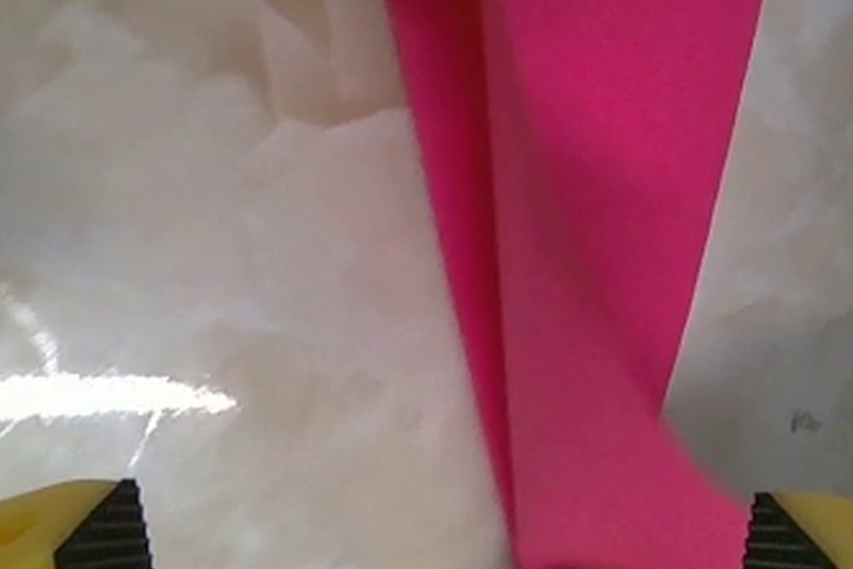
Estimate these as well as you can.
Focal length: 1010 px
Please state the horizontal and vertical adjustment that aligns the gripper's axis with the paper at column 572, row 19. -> right 1.8 cm; up 2.7 cm
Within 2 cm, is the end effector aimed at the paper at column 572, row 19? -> no
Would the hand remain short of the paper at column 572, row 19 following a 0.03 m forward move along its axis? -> yes
